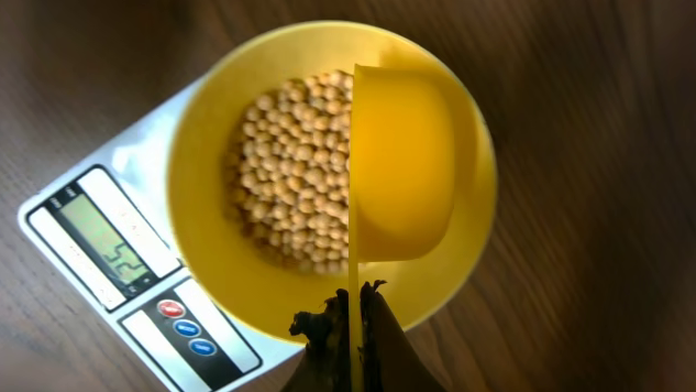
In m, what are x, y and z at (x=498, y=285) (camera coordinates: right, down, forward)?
(0.100, 0.060, 0.238)

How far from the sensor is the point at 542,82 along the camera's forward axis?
0.698 feet

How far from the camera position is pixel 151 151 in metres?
0.176

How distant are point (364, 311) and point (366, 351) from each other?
1.2 centimetres

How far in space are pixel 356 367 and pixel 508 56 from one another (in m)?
0.204

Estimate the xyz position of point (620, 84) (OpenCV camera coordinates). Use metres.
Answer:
(0.168, -0.069, 0.219)

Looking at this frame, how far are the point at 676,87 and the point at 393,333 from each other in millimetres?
268

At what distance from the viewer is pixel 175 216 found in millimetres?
127

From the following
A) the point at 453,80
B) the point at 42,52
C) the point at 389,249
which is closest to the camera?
the point at 389,249

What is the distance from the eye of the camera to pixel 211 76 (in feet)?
0.379

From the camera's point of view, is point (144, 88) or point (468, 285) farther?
point (468, 285)

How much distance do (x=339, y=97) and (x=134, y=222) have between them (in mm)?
125

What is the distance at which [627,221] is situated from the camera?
0.239 m

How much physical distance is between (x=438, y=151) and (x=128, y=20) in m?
0.182

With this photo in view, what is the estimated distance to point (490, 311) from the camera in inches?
9.48

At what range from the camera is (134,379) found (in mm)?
223

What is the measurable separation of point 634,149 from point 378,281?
19.4 cm

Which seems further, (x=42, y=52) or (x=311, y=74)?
(x=42, y=52)

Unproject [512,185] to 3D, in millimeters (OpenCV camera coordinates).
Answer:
(103, -7, 224)

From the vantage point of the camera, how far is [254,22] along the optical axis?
0.621 feet

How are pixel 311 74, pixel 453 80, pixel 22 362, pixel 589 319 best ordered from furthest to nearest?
pixel 589 319 > pixel 22 362 > pixel 311 74 > pixel 453 80

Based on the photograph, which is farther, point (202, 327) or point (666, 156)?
point (666, 156)

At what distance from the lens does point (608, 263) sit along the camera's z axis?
0.244 metres
